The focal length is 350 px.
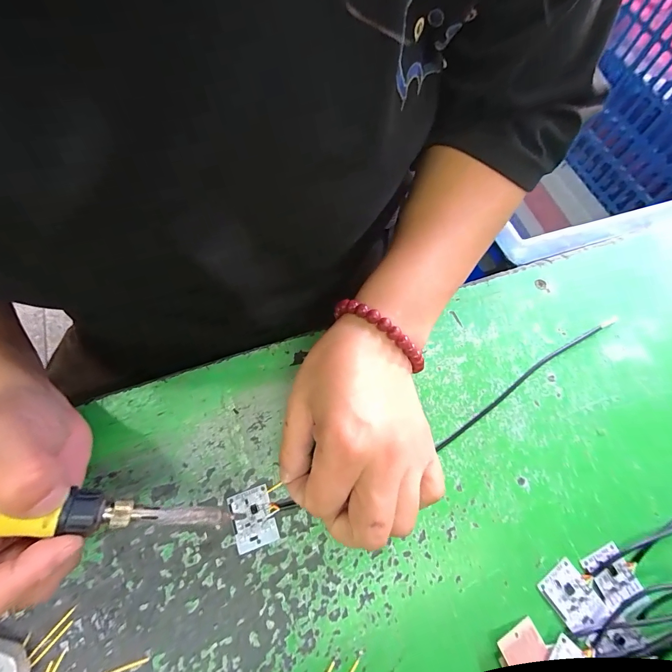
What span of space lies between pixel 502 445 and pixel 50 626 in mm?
282

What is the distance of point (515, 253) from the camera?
0.316 meters

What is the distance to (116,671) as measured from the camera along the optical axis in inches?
7.22

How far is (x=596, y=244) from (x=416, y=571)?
0.293 metres

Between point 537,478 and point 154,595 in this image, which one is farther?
point 537,478

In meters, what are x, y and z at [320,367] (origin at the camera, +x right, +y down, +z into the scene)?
(-0.009, 0.018, 0.198)

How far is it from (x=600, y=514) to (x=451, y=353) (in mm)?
133

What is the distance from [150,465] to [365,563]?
0.478 ft

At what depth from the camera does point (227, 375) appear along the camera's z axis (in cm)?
24.4

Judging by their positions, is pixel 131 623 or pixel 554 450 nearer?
pixel 131 623

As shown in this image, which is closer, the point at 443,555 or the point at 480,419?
the point at 443,555

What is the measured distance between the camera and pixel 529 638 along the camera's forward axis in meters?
0.191

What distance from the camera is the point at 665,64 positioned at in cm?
68.7

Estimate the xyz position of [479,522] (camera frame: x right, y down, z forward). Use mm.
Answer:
(87, 114, 214)

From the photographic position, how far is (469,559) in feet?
0.677

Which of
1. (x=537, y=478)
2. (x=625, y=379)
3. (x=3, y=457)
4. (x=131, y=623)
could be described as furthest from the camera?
(x=625, y=379)

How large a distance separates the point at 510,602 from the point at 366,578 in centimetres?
8.3

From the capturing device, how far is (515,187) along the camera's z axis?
0.228 metres

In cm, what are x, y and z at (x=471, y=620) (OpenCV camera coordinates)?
(7.6, 15.9, 19.6)

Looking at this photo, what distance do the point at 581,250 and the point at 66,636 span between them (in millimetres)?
436

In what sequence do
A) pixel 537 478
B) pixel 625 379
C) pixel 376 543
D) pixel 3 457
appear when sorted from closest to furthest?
pixel 3 457 → pixel 376 543 → pixel 537 478 → pixel 625 379

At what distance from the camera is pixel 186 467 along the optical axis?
22.2 cm

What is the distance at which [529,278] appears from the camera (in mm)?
285
